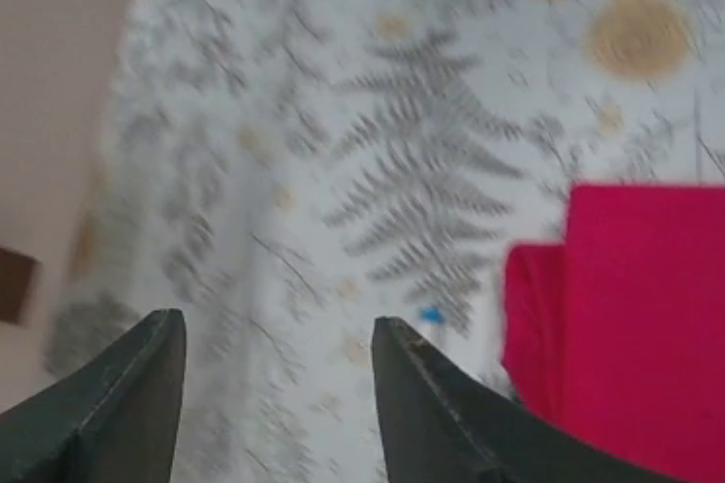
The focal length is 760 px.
### Report the distance the magenta cloth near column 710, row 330 lies ahead of the fingertips along the gripper's heading.
3.4 inches

### Lateral offset, tool tip to the magenta cloth?
6.9 inches to the right

